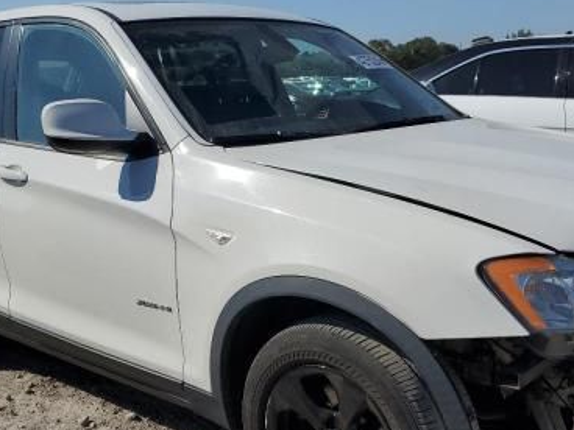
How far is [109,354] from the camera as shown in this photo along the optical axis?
132 inches

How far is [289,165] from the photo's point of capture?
9.19 ft

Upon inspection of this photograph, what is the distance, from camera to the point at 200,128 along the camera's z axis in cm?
308

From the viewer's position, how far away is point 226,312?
2.81 meters

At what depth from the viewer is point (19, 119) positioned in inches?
149

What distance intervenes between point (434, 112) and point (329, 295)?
1.53 meters

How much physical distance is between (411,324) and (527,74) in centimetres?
495

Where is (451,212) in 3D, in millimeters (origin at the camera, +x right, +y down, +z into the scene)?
(457, -6, 2423)

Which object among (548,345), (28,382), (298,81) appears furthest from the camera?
(28,382)

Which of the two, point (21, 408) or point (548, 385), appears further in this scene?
point (21, 408)

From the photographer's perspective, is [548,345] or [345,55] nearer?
[548,345]

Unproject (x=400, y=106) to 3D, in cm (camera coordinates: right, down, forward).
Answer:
(48, -45, 370)

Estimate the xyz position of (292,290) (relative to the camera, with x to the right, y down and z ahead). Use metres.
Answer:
(0.02, 0.23, 2.59)

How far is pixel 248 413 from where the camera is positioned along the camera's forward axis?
9.25 feet

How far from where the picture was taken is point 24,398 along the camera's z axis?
14.0 feet

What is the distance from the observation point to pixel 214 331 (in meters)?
2.88

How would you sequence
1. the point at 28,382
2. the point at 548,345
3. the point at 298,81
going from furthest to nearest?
the point at 28,382
the point at 298,81
the point at 548,345

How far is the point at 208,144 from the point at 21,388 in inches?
81.3

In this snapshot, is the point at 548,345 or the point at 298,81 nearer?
the point at 548,345

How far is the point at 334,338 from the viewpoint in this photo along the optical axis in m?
2.53

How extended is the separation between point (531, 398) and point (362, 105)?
5.06 ft

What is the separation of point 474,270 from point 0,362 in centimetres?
332

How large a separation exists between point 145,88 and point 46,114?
364 mm
